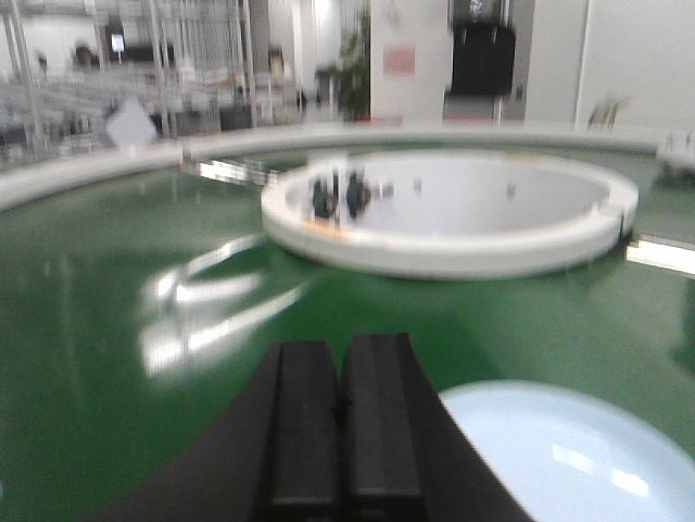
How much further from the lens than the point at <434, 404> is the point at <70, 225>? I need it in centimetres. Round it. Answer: 77 centimetres
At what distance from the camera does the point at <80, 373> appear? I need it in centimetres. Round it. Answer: 46 centimetres
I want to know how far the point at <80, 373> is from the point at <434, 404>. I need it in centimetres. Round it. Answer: 44 centimetres
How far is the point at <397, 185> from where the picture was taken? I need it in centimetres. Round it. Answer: 115 centimetres
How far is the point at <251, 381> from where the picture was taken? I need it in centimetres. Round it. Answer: 10 centimetres
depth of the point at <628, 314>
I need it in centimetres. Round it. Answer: 54 centimetres
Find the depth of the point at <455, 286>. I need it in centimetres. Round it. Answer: 61 centimetres
